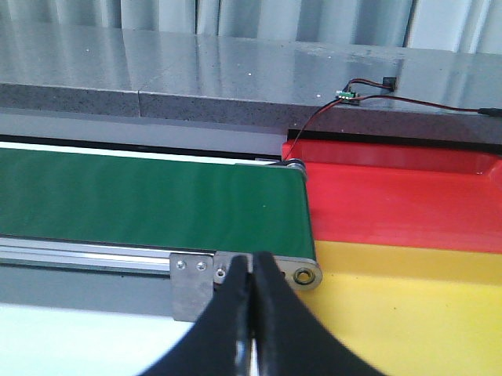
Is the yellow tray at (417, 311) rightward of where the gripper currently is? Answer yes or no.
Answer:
yes
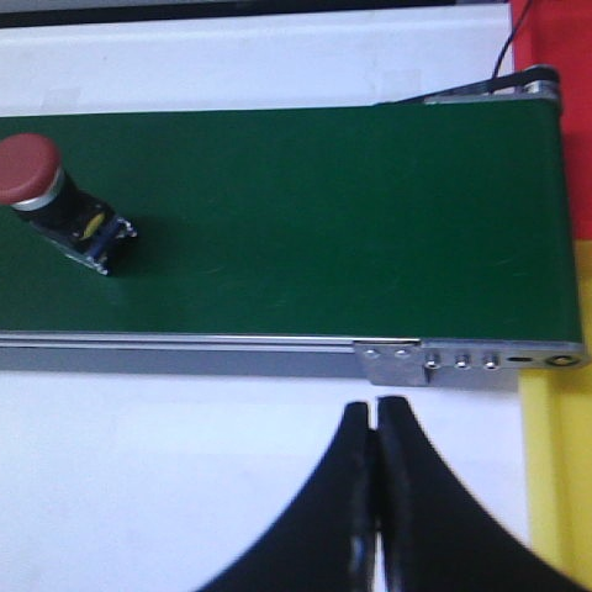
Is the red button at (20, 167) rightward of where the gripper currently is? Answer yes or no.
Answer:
no
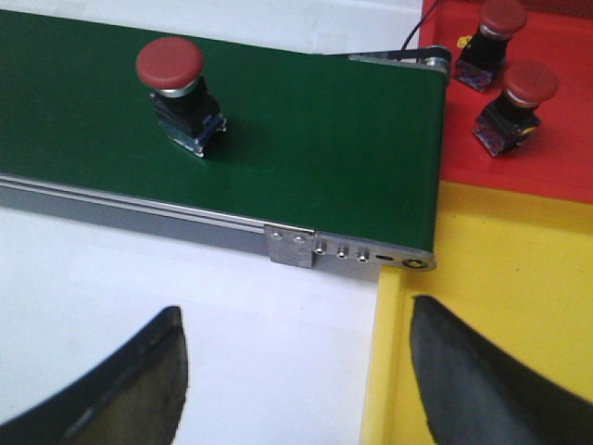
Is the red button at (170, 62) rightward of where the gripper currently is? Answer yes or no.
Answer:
no
